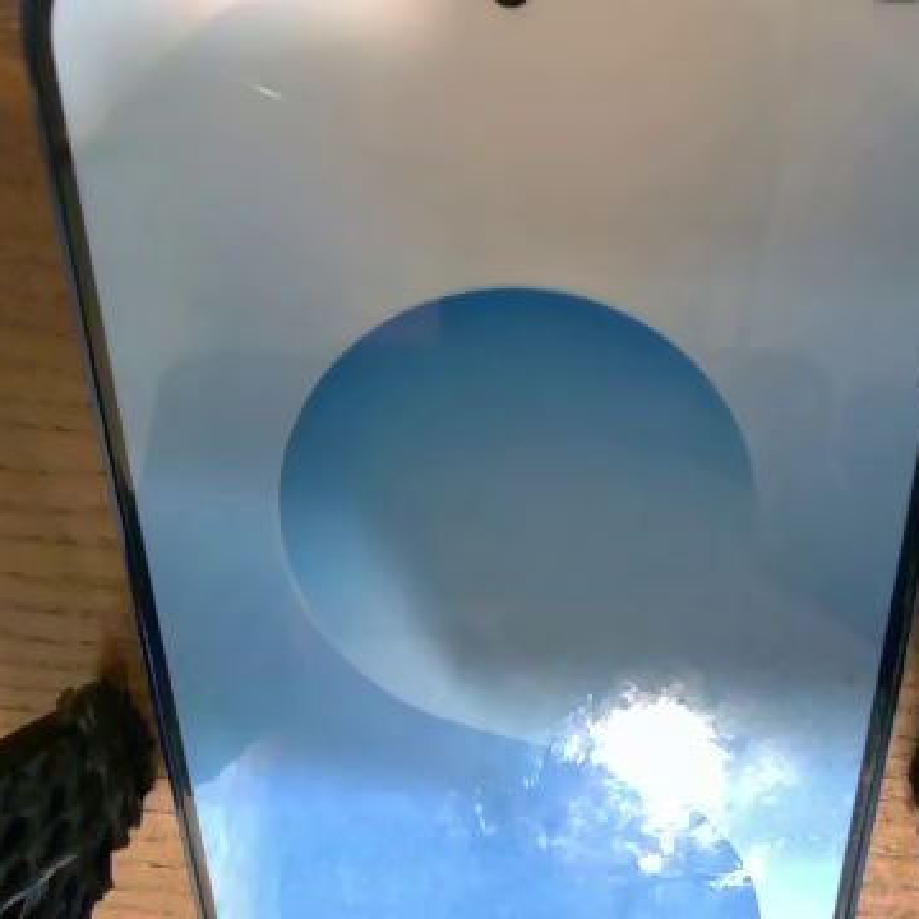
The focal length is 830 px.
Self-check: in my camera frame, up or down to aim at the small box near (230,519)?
No small box in view, so I can't say.
